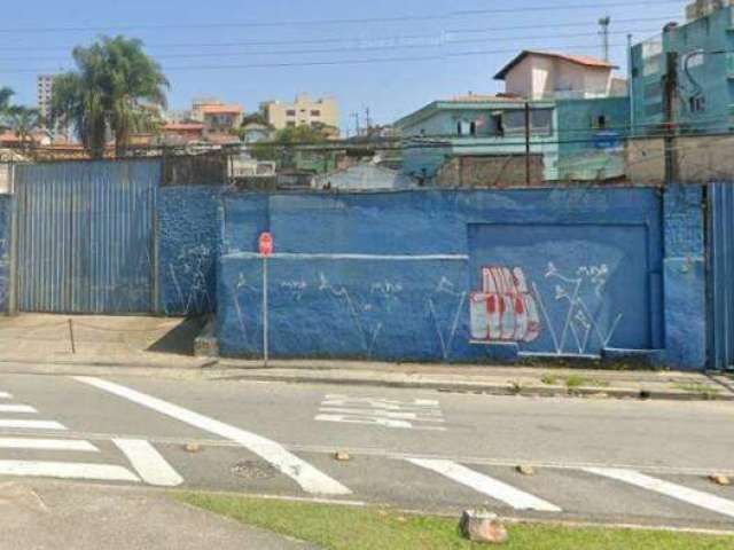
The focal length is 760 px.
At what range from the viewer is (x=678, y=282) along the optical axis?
1465cm

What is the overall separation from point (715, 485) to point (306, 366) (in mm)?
8715

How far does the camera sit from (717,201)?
14648 millimetres

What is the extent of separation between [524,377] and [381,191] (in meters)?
4.72

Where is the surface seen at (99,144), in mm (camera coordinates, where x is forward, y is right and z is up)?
(37312, -13204, 6418)

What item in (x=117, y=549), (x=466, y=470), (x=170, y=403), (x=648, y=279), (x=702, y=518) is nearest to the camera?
(x=117, y=549)

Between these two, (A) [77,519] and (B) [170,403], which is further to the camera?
(B) [170,403]

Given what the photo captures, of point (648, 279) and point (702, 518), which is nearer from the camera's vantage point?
point (702, 518)

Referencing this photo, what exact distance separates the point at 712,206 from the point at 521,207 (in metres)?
3.64

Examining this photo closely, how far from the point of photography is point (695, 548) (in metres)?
5.42

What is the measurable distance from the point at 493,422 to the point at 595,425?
1379mm

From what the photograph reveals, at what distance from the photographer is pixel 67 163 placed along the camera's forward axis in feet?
65.4

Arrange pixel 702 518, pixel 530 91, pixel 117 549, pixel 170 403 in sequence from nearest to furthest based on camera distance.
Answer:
pixel 117 549
pixel 702 518
pixel 170 403
pixel 530 91

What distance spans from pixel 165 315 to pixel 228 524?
14225 millimetres

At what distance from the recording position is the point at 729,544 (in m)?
5.57

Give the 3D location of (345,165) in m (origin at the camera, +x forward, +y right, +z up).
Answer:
(42.81, -1.20, 6.20)

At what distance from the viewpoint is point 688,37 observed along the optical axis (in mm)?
51906

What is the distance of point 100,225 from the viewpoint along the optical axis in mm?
19750

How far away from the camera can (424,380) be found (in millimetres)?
13586

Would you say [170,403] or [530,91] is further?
[530,91]

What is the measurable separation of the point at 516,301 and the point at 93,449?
30.4 ft

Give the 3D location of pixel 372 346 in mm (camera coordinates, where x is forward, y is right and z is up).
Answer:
(15570, 106, -1475)

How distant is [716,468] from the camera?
822 cm
